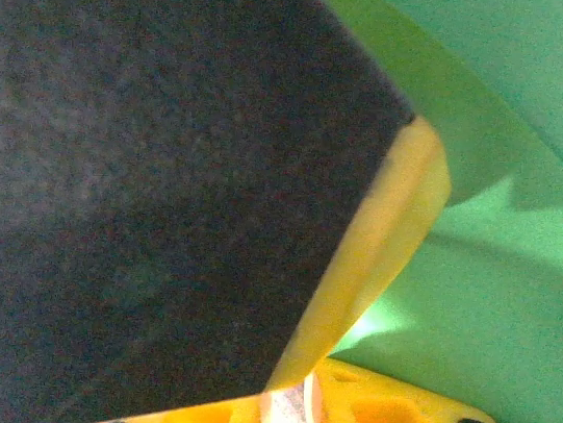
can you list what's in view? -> dark panel with a yellow edge, green surface, yellow parts at the bottom
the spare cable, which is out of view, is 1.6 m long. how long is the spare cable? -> the spare cable is 1.6 m long.
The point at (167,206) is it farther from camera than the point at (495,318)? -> No
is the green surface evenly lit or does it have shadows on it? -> it has shadows on it, along with a bright spot.
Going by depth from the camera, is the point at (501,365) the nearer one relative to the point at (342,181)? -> No
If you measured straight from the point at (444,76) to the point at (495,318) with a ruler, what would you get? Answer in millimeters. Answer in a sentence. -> That's roughly 43 millimetres.
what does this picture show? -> a blurry close-up of a big dark panel with a yellow edge in front of a green surface, with some yellow parts at the bottom.
